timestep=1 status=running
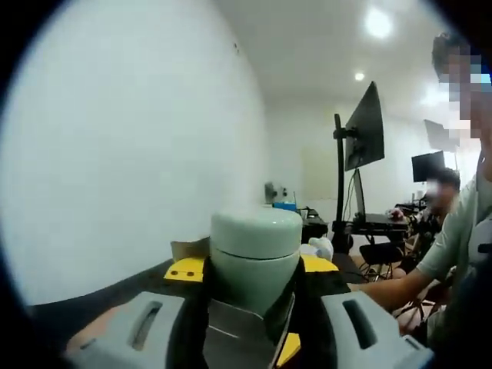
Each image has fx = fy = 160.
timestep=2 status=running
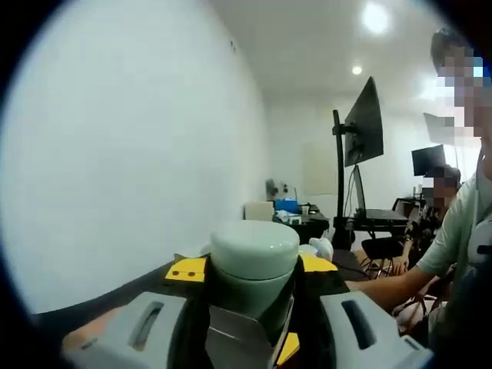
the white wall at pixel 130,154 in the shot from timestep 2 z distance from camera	38.7 cm
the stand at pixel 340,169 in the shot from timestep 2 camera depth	78.8 cm
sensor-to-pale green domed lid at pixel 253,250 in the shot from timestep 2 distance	7.5 cm
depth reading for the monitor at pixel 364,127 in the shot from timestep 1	60.4 cm
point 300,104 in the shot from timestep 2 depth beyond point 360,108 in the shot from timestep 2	164.0 cm
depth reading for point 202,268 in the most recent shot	8.3 cm
